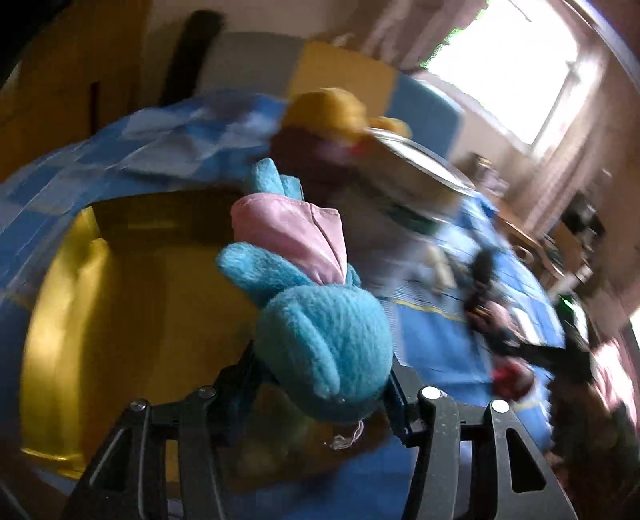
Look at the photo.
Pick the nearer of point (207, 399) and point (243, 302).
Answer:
point (207, 399)
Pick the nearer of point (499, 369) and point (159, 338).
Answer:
point (159, 338)
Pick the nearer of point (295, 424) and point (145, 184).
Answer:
point (295, 424)
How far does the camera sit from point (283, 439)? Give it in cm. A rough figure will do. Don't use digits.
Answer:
sixteen centimetres
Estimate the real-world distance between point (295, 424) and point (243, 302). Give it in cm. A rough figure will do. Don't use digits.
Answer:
twelve centimetres
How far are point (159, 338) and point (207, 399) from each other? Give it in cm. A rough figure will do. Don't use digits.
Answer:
fifteen centimetres
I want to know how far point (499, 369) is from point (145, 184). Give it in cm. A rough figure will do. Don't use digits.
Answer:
sixty-two centimetres
